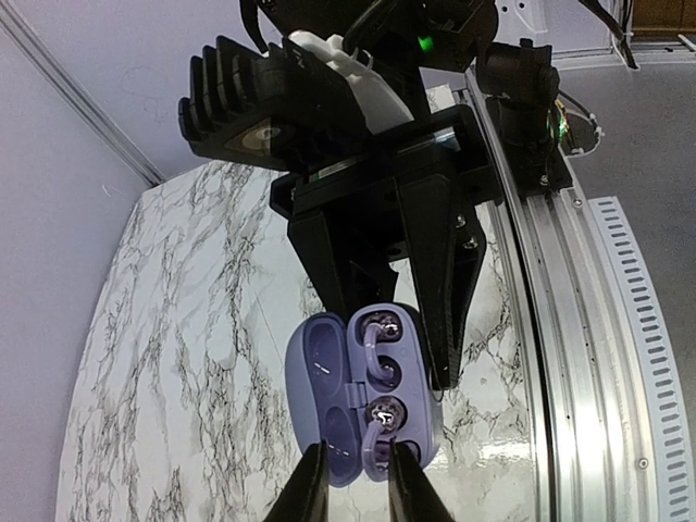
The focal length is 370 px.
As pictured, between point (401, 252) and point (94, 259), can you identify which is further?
point (94, 259)

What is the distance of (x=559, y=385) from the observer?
0.274 meters

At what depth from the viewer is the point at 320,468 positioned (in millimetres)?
79

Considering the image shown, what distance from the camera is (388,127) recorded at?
14.2cm

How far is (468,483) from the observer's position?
26.1cm

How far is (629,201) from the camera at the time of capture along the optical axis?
0.330m

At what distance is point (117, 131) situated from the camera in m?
0.669

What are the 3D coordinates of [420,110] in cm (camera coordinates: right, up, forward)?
(3.3, 7.9, 17.1)

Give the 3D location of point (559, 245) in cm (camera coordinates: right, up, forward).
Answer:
(21.1, 2.4, 33.9)

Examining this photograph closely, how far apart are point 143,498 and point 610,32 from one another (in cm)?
99.5

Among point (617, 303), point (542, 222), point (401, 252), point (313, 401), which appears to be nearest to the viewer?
point (313, 401)

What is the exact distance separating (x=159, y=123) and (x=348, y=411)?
772 millimetres

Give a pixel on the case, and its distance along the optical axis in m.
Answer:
(326, 404), 0.119 m

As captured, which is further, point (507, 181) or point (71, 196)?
point (71, 196)

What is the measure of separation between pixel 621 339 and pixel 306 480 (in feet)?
1.056

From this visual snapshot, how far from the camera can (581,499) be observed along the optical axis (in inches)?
8.57

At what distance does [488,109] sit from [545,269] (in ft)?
0.848

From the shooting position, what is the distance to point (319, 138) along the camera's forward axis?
0.103 meters
